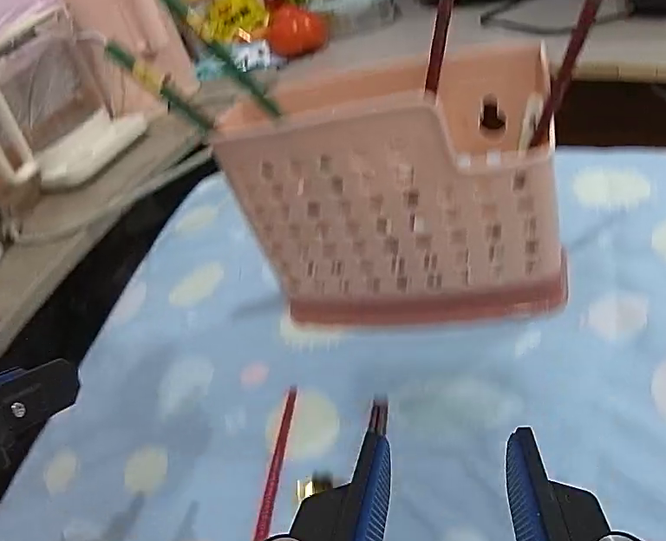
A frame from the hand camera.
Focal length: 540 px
the spot at pixel (161, 525) vs the spot at pixel (277, 335), which is further away Answer: The spot at pixel (277, 335).
the spot at pixel (383, 400) vs the spot at pixel (116, 423), which is further away Answer: The spot at pixel (116, 423).
the spot at pixel (414, 15) vs the spot at pixel (95, 3), which is further away Answer: The spot at pixel (414, 15).
